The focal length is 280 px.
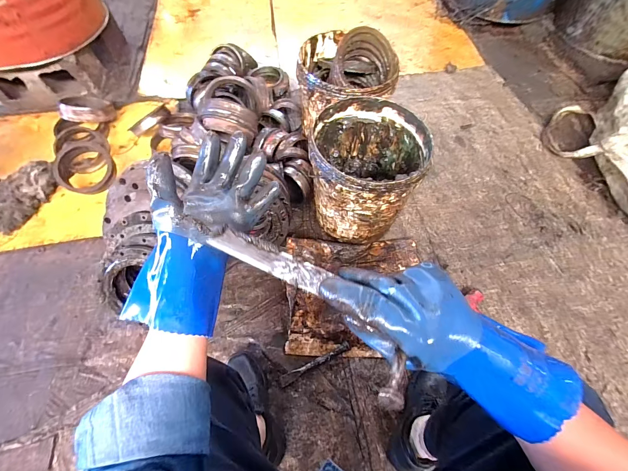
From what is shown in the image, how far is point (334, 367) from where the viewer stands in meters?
0.742

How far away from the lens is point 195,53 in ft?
4.210

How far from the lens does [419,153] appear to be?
0.746 meters

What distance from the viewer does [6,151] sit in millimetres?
1028

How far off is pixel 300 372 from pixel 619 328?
79.7cm

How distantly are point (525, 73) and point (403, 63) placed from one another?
0.509 m

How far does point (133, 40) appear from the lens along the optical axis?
1272 millimetres

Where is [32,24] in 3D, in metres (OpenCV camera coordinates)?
(-0.864, -0.650, 0.873)

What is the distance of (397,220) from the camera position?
0.940 m

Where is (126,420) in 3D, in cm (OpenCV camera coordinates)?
(-16.6, 16.4, 25.1)

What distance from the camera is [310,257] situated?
0.844 m

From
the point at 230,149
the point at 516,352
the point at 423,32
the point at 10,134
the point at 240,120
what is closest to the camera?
the point at 516,352

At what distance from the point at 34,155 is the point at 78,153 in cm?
20.2

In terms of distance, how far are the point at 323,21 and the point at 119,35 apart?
3.020 feet

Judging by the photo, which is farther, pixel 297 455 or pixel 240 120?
pixel 240 120

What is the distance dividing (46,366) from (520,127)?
169.4 centimetres

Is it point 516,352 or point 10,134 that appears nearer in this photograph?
point 516,352

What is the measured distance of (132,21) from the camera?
1.322 m

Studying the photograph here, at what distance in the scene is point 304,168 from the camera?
0.885m

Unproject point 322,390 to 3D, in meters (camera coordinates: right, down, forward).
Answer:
(0.021, 0.394, 0.723)

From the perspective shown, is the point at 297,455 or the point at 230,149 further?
the point at 297,455

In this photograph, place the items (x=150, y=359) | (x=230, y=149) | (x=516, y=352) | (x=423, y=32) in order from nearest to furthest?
1. (x=516, y=352)
2. (x=150, y=359)
3. (x=230, y=149)
4. (x=423, y=32)

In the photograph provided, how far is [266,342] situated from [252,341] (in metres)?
0.040
